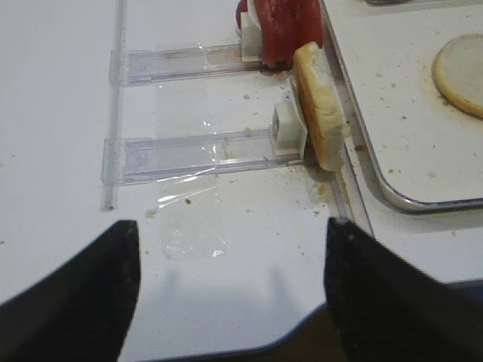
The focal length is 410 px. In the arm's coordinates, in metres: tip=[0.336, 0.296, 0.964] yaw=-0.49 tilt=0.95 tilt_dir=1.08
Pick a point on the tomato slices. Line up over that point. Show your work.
Tomato slices: pixel (284, 20)
Where the gripper would land: (231, 341)
Gap right in the image ≈ 0.046 m
Gap up in the image ≈ 0.232 m
Image right, in the arm's axes = (cos(yaw), sin(yaw)) = (cos(-0.49), sin(-0.49)) = (0.882, -0.471)
Image up, in the arm's axes = (-sin(yaw), cos(yaw)) = (0.471, 0.882)
Move = gap right × image right + gap up × image up = 0.046 × (0.882, -0.471) + 0.232 × (0.471, 0.882) = (0.150, 0.183) m
Goal = tip + move = (0.336, 0.296) + (0.150, 0.183) = (0.486, 0.479) m
Length of the move = √(0.150² + 0.183²) = 0.237 m
Lined up already (within 0.02 m)? 0.237 ≥ 0.02, so no
